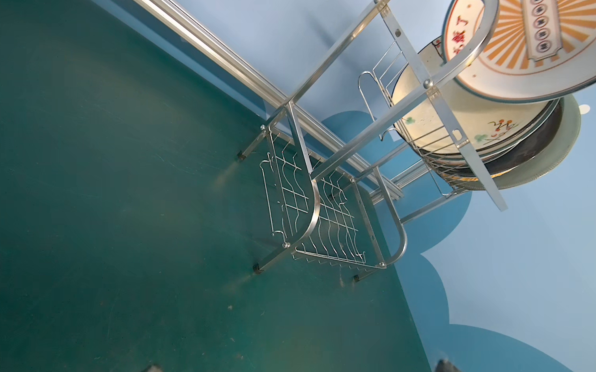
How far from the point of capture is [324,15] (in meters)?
0.552

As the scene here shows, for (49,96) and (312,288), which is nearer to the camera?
(49,96)

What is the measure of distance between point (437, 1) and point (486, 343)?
2.494 feet

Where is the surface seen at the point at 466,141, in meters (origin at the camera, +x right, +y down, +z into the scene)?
(0.169, -0.040, 0.270)

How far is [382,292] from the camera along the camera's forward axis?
667mm

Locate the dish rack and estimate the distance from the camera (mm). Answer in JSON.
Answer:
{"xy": [314, 205], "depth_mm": 351}

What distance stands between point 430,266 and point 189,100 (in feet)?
2.533

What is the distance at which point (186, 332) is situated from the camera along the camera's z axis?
0.956 ft

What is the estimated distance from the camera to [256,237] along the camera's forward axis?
0.447 metres

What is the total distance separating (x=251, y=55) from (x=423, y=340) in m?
0.837

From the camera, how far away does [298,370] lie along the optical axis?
1.216 ft

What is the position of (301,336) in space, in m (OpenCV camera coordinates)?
(0.007, 0.231, 0.409)

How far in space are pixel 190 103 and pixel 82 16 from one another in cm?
17.4

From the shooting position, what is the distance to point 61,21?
15.57 inches

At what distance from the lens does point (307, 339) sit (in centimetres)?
41.5

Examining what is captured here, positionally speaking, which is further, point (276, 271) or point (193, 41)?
point (193, 41)

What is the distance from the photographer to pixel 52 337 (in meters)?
0.216

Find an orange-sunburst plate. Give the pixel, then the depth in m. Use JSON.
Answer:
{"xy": [532, 21], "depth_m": 0.319}

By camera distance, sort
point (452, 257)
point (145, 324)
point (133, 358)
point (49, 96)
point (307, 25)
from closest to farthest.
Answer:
point (133, 358)
point (145, 324)
point (49, 96)
point (307, 25)
point (452, 257)
